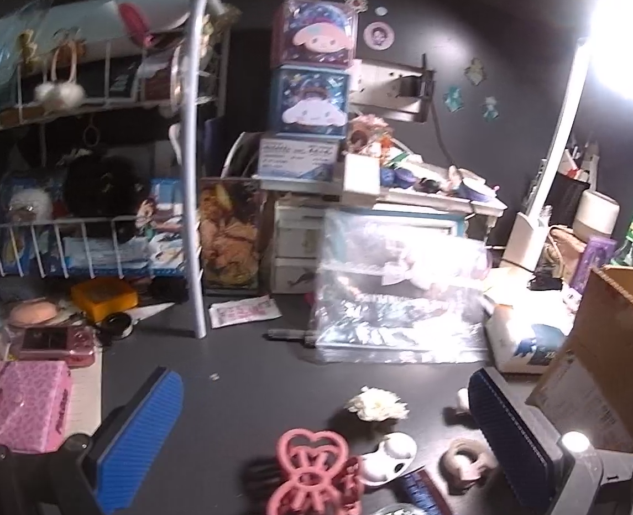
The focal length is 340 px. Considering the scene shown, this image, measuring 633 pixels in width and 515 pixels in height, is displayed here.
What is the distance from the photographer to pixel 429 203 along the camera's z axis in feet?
1.372

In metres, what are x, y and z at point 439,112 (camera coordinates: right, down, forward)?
(0.214, -0.258, 0.532)

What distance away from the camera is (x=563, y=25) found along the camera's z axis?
38.4cm

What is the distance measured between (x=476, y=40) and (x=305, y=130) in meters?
0.392

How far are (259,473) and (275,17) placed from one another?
0.495 metres

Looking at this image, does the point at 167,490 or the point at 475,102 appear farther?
the point at 475,102

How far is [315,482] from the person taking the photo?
20.1 centimetres

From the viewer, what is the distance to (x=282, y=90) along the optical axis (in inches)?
14.34

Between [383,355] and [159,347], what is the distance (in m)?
0.252

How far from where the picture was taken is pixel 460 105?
20.76 inches

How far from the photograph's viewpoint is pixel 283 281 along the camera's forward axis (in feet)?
1.478

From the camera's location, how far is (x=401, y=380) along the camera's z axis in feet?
1.107

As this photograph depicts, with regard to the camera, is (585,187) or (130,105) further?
(585,187)

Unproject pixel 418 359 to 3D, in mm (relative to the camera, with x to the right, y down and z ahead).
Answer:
(116, 116, 364)

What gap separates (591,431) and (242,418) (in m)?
0.318

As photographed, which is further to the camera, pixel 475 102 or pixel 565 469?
pixel 475 102

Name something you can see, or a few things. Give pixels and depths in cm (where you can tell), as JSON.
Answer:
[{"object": "clear plastic folder", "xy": [399, 295]}, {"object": "dark desk", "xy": [245, 394], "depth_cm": 30.2}, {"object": "pink box", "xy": [26, 405]}, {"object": "white wire rack", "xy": [79, 162]}, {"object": "white flower clip", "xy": [377, 405], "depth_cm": 26.9}]

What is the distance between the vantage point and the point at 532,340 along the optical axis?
324 mm
